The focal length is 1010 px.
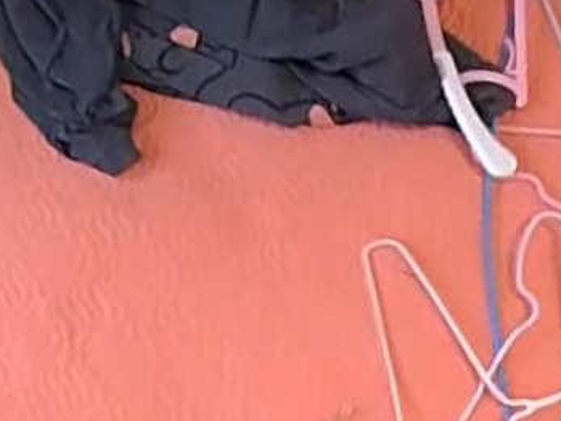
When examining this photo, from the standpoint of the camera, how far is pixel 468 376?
701 mm

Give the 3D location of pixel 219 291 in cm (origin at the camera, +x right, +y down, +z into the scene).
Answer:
(-4.6, 6.2, 76.6)

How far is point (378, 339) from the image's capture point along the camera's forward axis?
0.72 m

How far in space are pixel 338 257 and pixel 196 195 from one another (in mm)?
128

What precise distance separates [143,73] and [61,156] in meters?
0.10

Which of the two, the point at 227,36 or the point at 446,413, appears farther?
the point at 227,36

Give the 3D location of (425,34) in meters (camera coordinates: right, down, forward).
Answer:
(0.115, -0.139, 0.805)

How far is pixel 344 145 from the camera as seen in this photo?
2.634 feet

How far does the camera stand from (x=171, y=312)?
765mm

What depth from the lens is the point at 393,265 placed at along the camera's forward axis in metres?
0.75

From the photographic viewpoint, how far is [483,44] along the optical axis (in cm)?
82.0

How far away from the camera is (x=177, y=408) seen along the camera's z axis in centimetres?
73.7

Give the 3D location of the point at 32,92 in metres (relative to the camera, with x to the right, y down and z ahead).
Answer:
(-0.200, -0.095, 0.851)

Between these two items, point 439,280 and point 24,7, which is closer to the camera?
point 439,280

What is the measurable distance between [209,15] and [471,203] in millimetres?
261

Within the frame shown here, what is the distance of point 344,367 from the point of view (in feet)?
2.37

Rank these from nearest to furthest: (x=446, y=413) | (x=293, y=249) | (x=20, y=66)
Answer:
(x=446, y=413) < (x=293, y=249) < (x=20, y=66)

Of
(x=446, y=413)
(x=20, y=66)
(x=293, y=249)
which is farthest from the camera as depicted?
(x=20, y=66)

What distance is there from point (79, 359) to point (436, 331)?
0.27m

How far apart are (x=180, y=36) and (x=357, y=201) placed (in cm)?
20.3

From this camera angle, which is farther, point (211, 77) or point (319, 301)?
point (211, 77)

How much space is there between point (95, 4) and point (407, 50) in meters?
0.25

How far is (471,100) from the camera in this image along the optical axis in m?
0.78
